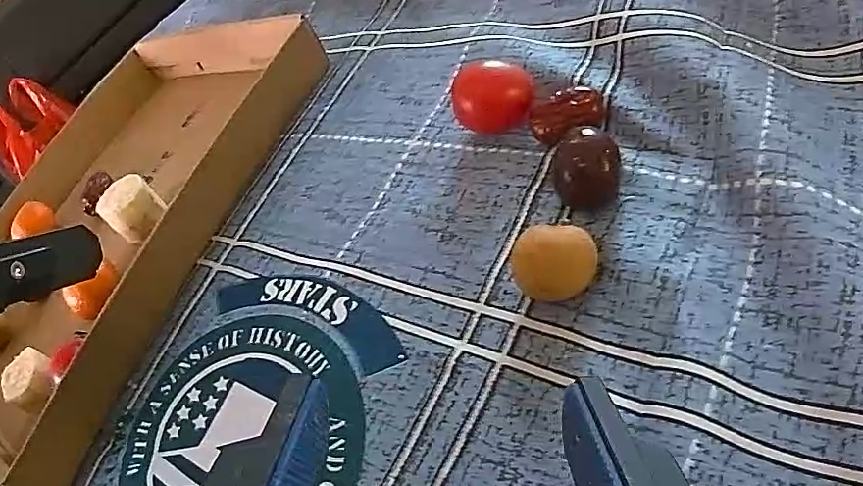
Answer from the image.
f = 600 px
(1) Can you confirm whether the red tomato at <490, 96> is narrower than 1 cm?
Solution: no
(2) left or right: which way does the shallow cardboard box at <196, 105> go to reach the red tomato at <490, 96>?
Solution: right
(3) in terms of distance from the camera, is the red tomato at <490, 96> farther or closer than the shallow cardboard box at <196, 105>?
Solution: closer
